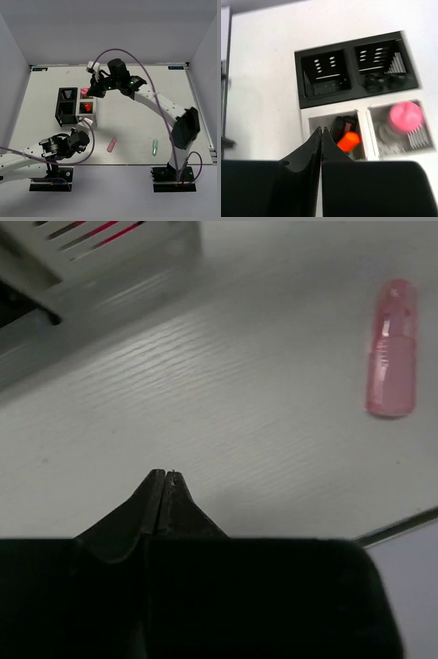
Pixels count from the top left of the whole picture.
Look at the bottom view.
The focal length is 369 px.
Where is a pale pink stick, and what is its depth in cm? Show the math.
Pixel: (392, 350)
Edge pixels: (390, 418), (394, 280)
Size in pixels = √((394 - 390)² + (418 - 280)²) = 138 px
True size ≈ 8.7 cm
Depth = focal length × true size / size in pixels = 369 × 8.7 / 138 = 23.3 cm
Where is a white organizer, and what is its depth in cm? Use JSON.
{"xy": [121, 247], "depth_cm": 21.9}
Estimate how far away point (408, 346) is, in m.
0.226
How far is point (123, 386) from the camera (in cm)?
25.7
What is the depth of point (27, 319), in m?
0.262
